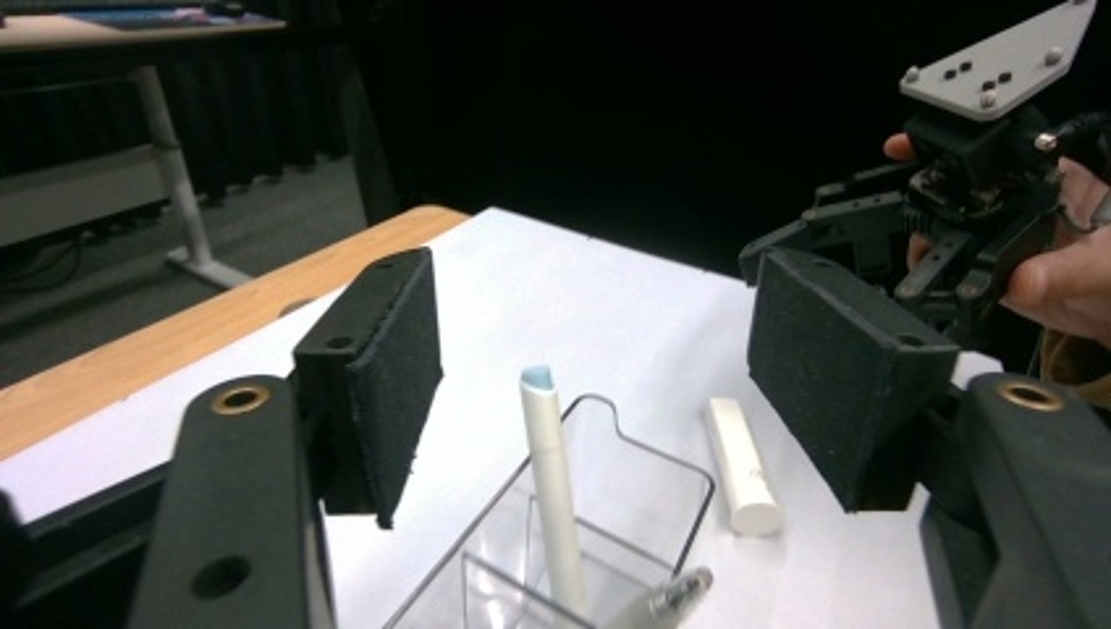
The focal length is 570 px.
Q: Would you mind estimating how wide the short white tube at 740,465 is in millimetres?
A: 23 mm
